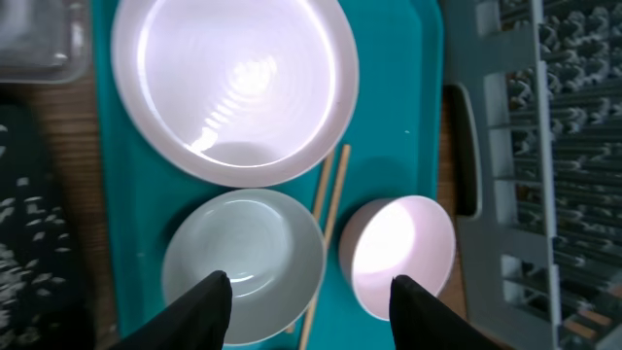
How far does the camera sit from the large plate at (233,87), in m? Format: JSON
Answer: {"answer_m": 0.253}
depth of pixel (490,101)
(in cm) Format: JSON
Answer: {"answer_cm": 30.5}
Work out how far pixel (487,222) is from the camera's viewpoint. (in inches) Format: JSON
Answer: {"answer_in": 13.5}
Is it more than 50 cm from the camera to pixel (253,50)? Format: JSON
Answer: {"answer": false}
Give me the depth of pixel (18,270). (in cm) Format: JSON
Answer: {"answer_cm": 21.5}
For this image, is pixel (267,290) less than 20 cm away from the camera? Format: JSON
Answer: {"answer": false}
